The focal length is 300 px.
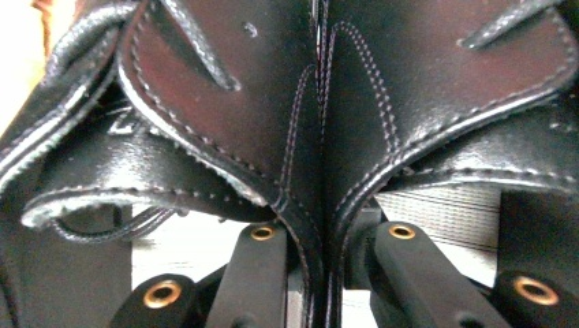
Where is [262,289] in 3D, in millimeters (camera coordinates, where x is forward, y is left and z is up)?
(57, 5, -24)

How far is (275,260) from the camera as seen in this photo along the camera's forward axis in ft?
0.21

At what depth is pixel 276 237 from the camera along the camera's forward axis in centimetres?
7.3

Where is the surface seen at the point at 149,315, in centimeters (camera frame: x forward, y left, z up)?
(5.3, 2.5, -2.7)

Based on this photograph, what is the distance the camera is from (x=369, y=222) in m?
0.08

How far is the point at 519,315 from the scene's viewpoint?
0.05 meters

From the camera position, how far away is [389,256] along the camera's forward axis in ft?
0.21

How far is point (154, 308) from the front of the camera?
0.06 meters

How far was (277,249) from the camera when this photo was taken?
68mm

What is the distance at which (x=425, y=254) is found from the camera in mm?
65

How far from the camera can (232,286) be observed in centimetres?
5.7

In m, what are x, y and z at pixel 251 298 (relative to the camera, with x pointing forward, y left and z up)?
(0.054, 0.007, -0.025)
